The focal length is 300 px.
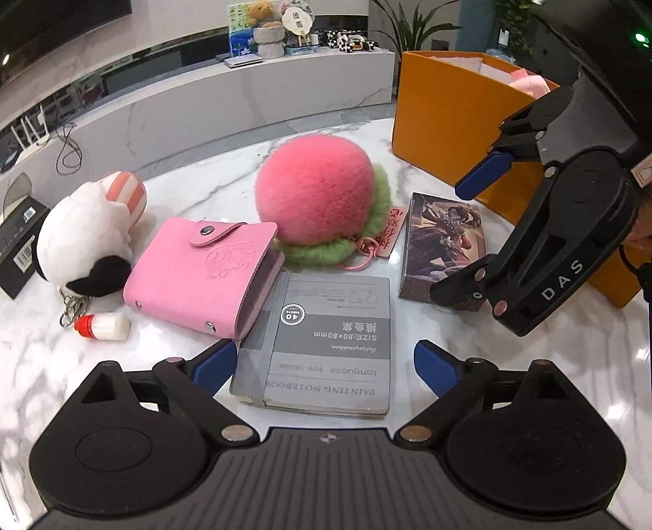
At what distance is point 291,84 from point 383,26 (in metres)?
0.78

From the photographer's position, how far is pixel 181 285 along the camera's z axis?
0.17m

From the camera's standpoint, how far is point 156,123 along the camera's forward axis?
100.5cm

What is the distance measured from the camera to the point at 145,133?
1009mm

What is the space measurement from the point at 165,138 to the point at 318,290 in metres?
1.27

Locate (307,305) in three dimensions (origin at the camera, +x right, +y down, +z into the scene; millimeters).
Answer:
(-12, 19, 179)

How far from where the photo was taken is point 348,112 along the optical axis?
53.88 inches

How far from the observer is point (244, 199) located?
0.27 metres

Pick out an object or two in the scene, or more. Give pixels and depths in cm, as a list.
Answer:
- grey notebook [322, 338]: 16.5 cm
- pink snap wallet [200, 273]: 17.2 cm
- orange container [452, 122]: 23.2 cm
- pink peach plush [318, 196]: 17.5 cm
- white plush [86, 232]: 16.5 cm
- red cap [84, 325]: 16.3 cm

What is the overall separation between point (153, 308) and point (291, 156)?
5.10 inches

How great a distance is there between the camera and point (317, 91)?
4.109 ft

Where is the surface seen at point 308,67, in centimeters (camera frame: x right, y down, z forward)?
(-9.0, -92.5, 114.2)

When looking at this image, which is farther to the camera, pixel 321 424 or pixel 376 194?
pixel 376 194

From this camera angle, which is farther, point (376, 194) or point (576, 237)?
point (376, 194)

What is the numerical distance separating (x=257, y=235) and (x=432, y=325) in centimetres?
12.4

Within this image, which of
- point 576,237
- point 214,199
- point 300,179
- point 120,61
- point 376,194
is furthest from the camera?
point 120,61

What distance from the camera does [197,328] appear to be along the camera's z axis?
15.9 centimetres

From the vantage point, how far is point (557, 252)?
9.3cm
